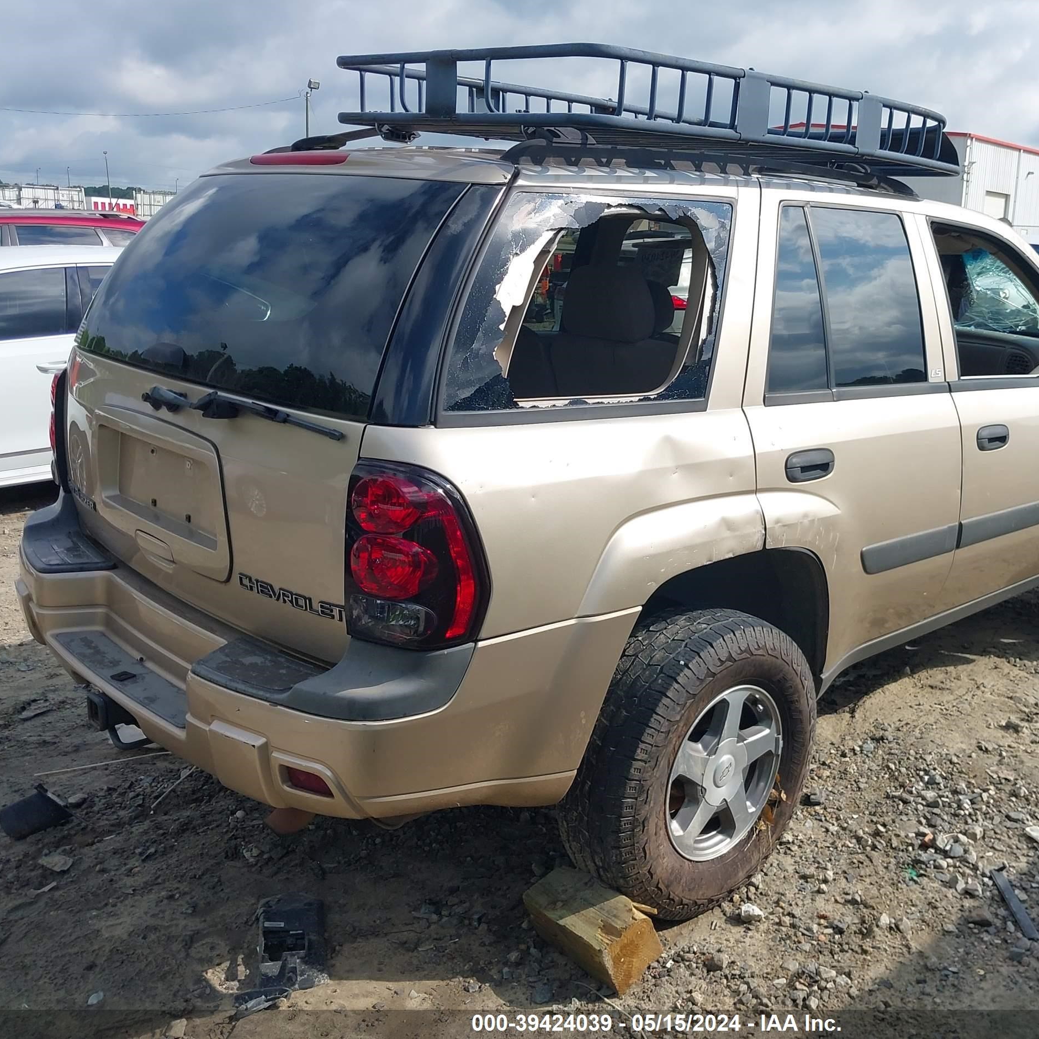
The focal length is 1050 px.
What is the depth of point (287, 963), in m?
2.68
